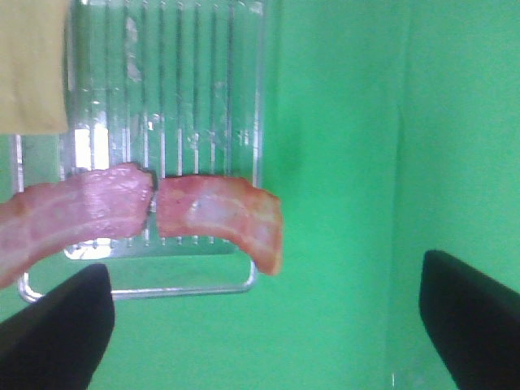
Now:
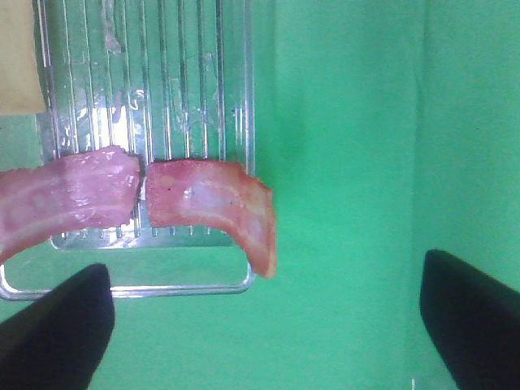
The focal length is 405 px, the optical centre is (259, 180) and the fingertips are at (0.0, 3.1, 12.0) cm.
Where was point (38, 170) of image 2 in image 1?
[59, 185]
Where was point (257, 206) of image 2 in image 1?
[265, 213]
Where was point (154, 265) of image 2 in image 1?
[163, 270]
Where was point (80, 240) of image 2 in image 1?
[92, 249]
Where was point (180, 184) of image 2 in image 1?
[189, 198]
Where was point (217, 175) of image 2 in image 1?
[223, 189]
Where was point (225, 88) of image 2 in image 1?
[232, 112]
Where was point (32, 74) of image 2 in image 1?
[59, 98]
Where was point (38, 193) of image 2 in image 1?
[58, 206]
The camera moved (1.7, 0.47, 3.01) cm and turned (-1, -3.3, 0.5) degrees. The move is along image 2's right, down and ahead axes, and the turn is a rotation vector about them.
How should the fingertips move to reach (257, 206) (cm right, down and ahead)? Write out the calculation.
In image 1: (265, 213)
Lens distortion: small
Corrected for the turn = (265, 213) rotated by (1, 3.3, -0.5) degrees = (289, 206)
Parallax in x = 289 - 257 = 32 px
Pixels from centre = 289 - 259 = 30 px
Depth = (focal length × move right - pixels from centre × move ahead) / parallax = (405 × 1.7 - 30 × 3.01) / 32 = (688.5 - 90.3) / 32 = 598.2 / 32 = 18.7 cm
Right of the camera = (x - centre x) × depth / focal length = (257 - 259) × 18.7 / 405 = -0.1 cm
Down from the camera = (y - centre y) × depth / focal length = (206 - 180) × 18.7 / 405 = 1.2 cm
Offset = (right, down, depth) - fingertips = (-0.1, 1.2, 18.7) - (0.0, 3.1, 12.0) = (-0.1, -1.9, 6.7) cm
Between the fingers? no
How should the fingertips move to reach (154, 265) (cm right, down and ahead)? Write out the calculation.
In image 1: (163, 270)
Lens distortion: small
Corrected for the turn = (163, 270) rotated by (1, 3.3, -0.5) degrees = (188, 262)
Parallax in x = 188 - 154 = 34 px
Pixels from centre = 188 - 259 = -71 px
Depth = (focal length × move right - pixels from centre × move ahead) / parallax = (405 × 1.7 - (-71) × 3.01) / 34 = (688.5 - (-213.71)) / 34 = 902.21 / 34 = 26.5 cm
Right of the camera = (x - centre x) × depth / focal length = (154 - 259) × 26.5 / 405 = -6.9 cm
Down from the camera = (y - centre y) × depth / focal length = (265 - 180) × 26.5 / 405 = 5.6 cm
Offset = (right, down, depth) - fingertips = (-6.9, 5.6, 26.5) - (0.0, 3.1, 12.0) = (-6.9, 2.5, 14.5) cm
Between the fingers? no
